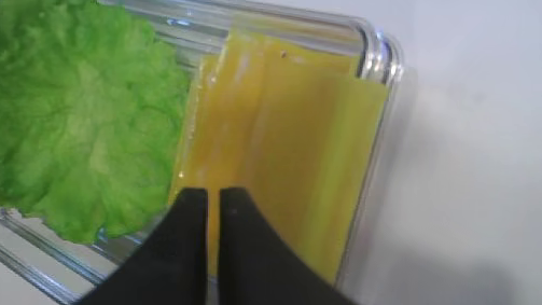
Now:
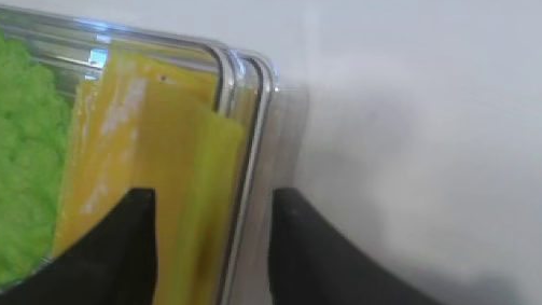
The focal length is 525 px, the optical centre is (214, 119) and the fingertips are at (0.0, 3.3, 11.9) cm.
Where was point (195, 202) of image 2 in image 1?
[329, 170]
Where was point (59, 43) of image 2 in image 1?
[178, 22]
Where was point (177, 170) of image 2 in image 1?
[305, 142]
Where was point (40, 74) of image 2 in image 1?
[162, 50]
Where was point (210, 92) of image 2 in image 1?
[351, 64]
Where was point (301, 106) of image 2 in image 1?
[410, 89]
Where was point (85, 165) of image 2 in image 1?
[205, 131]
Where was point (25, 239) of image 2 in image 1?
[140, 197]
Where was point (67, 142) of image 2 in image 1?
[184, 111]
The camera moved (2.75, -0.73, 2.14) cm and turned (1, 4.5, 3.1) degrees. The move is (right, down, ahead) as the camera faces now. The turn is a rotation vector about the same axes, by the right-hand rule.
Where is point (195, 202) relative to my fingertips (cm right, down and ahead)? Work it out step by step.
In image 1: (329, 170)
Lens distortion: small
With the camera's turn undone = (329, 170) rotated by (-1, -4.5, -3.1) degrees = (289, 173)
Parallax in x = 289 − 195 = 94 px
Pixels from centre = 289 − 214 = 75 px
Depth = (focal length × move right − pixels from centre × move ahead) / parallax = (525 × 2.75 − 75 × 2.14) / 94 = (1443.75 − 160.5) / 94 = 1283.25 / 94 = 13.7 cm
Right of the camera = (x − centre x) × depth / focal length = (195 − 214) × 13.7 / 525 = -0.5 cm
Down from the camera = (y − centre y) × depth / focal length = (202 − 119) × 13.7 / 525 = 2.2 cm
From the fingertips = (right, down, depth) − fingertips = (-0.5, 2.2, 13.7) − (0.0, 3.3, 11.9) = (-0.5, -1.1, 1.8) cm
If I closed now, would that point be between the fingertips? no
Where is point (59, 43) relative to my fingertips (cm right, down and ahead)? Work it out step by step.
In image 1: (178, 22)
Lens distortion: small
With the camera's turn undone = (178, 22) rotated by (-1, -4.5, -3.1) degrees = (131, 34)
Parallax in x = 131 − 59 = 72 px
Pixels from centre = 131 − 214 = -83 px
Depth = (focal length × move right − pixels from centre × move ahead) / parallax = (525 × 2.75 − (-83) × 2.14) / 72 = (1443.75 − (-177.62)) / 72 = 1621.37 / 72 = 22.5 cm
Right of the camera = (x − centre x) × depth / focal length = (59 − 214) × 22.5 / 525 = -6.6 cm
Down from the camera = (y − centre y) × depth / focal length = (43 − 119) × 22.5 / 525 = -3.3 cm
From the fingertips = (right, down, depth) − fingertips = (-6.6, -3.3, 22.5) − (0.0, 3.3, 11.9) = (-6.6, -6.6, 10.6) cm
If I closed now, would that point be between the fingertips? no
